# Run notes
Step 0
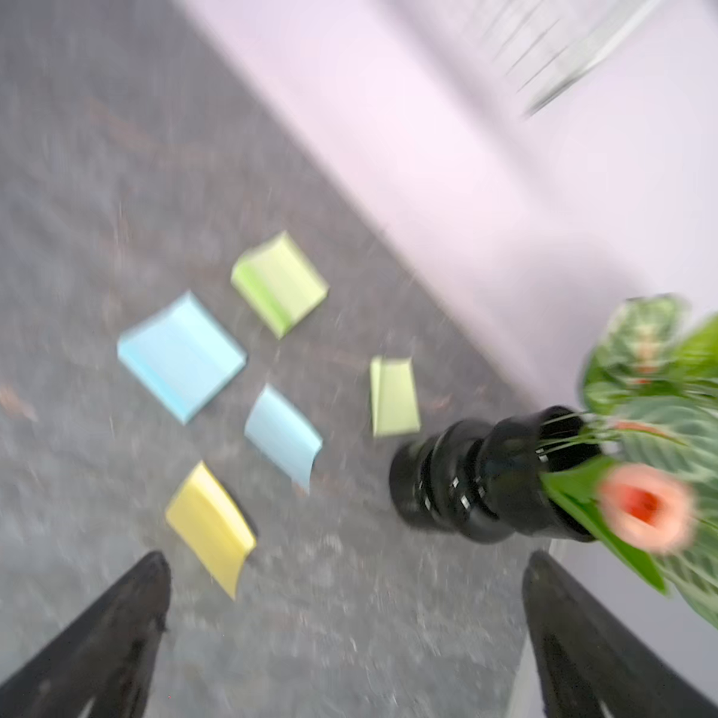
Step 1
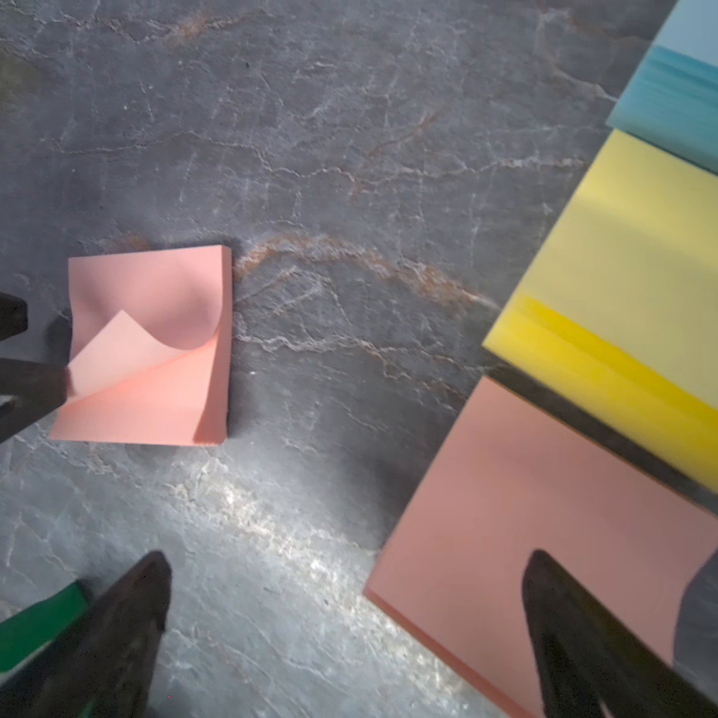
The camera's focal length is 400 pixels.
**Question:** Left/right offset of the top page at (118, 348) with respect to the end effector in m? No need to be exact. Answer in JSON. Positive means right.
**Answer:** {"right_m": -0.09}

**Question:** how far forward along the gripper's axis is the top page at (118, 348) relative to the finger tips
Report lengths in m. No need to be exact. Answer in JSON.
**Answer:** {"estimate_m": 0.08}

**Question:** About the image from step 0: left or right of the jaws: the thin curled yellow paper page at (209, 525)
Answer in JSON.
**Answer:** {"estimate": "left"}

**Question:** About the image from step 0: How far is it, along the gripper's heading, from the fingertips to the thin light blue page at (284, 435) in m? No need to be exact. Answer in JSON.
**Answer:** {"estimate_m": 0.25}

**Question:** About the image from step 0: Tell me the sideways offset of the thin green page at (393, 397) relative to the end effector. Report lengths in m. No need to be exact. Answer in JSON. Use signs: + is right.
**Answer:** {"right_m": 0.06}

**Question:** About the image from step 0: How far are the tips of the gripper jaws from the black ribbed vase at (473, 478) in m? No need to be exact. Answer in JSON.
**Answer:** {"estimate_m": 0.28}

